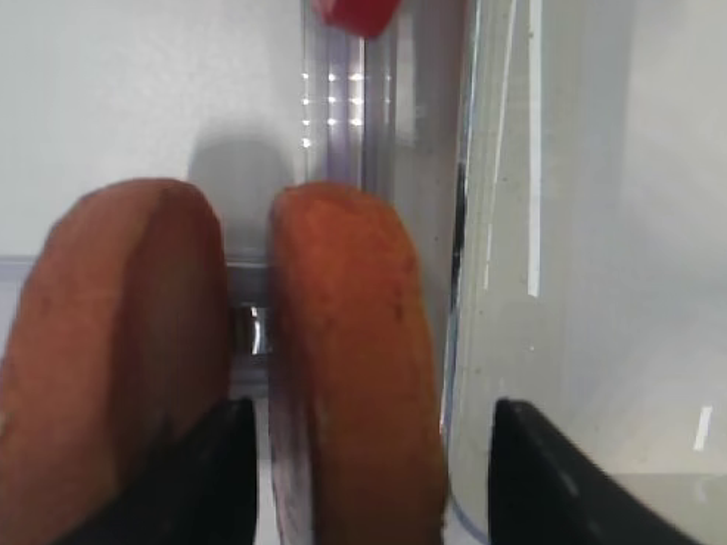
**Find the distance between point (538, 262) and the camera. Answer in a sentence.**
The estimated depth of point (538, 262) from the camera is 0.183 meters.

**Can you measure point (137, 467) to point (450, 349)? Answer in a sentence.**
From point (137, 467) to point (450, 349) it is 0.105 meters.

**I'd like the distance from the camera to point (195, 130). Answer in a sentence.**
Point (195, 130) sits 0.173 meters from the camera.

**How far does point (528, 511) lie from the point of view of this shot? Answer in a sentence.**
Relative to the camera, point (528, 511) sits at a depth of 0.098 meters.

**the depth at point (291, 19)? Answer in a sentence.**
The estimated depth of point (291, 19) from the camera is 0.166 meters.

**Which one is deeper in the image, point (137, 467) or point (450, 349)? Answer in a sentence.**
Depth comparison of point (450, 349) and point (137, 467): the farther is point (450, 349).

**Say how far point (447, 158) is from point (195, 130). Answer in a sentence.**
Measured point to point, point (447, 158) and point (195, 130) are 0.061 meters apart.

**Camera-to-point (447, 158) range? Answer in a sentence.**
The camera is separated from point (447, 158) by 0.175 meters.

